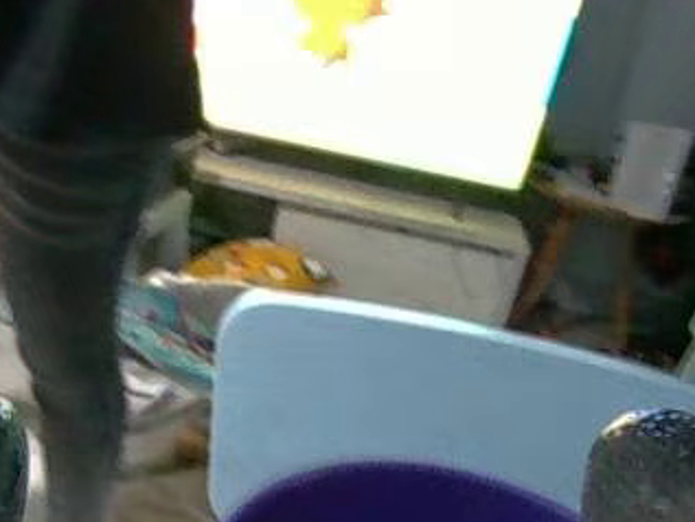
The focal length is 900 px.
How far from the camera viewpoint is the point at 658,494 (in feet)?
0.294

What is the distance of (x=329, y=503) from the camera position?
522 millimetres

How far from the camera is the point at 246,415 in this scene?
0.640 meters

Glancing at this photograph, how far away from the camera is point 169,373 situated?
107.5 centimetres

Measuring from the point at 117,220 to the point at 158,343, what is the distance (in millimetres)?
301

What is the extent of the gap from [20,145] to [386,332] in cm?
40.6

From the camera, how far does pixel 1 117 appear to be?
80.4cm

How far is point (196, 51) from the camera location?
88.5 centimetres

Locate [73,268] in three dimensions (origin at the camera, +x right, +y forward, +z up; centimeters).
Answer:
(-28.0, 89.3, -0.7)

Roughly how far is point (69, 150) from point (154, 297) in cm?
53.3

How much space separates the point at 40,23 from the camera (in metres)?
0.781

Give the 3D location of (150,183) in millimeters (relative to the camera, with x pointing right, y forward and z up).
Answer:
(-198, 890, 78)

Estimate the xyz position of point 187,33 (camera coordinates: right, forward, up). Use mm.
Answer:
(-153, 863, 214)

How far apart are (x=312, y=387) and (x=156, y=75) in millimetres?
362

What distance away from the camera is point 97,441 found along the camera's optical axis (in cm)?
101.8

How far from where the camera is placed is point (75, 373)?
0.960m

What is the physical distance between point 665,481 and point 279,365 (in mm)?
556
